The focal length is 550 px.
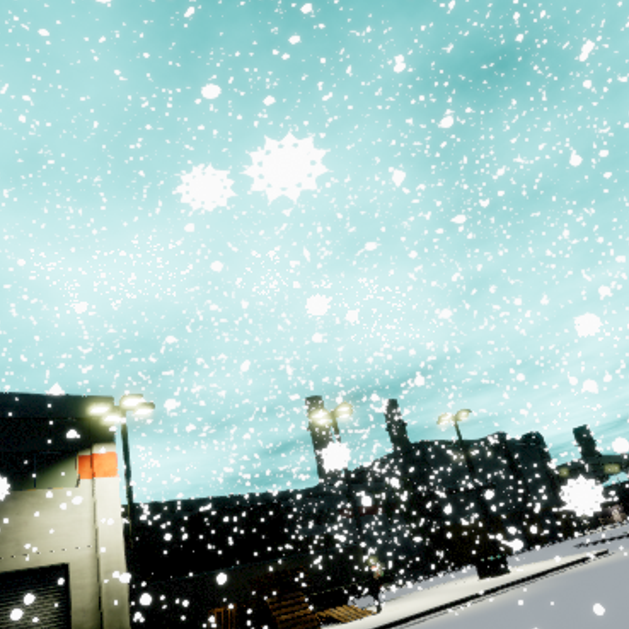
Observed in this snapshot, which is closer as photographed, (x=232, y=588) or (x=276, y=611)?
(x=276, y=611)

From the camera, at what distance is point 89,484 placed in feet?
68.9

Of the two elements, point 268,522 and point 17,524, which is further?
point 268,522

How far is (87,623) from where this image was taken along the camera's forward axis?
1855 cm

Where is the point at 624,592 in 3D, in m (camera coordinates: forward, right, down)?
(14.64, 8.69, 7.85)

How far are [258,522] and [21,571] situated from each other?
20.6 meters

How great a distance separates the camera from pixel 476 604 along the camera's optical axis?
812 inches

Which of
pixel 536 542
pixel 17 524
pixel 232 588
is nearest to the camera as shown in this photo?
pixel 17 524

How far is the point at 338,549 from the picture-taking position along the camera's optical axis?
3473 centimetres

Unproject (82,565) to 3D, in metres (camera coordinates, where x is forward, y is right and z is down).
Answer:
(19.40, -8.52, 9.29)

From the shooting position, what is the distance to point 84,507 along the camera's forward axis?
20.4m

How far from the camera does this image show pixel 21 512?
19.1 m

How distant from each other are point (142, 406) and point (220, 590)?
530 inches

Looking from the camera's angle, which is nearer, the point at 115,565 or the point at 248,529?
the point at 115,565

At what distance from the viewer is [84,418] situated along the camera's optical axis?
72.1 ft

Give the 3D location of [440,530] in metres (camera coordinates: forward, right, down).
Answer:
(65.08, 15.51, 26.97)

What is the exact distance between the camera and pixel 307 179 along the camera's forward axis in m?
1.13

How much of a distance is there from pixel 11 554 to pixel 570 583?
20.4 metres

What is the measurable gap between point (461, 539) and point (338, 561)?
3794 cm

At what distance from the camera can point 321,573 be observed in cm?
3304

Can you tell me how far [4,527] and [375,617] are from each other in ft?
48.5

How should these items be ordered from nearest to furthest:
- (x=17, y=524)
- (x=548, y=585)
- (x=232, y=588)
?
(x=17, y=524) < (x=548, y=585) < (x=232, y=588)

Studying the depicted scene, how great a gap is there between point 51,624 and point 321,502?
3501 centimetres
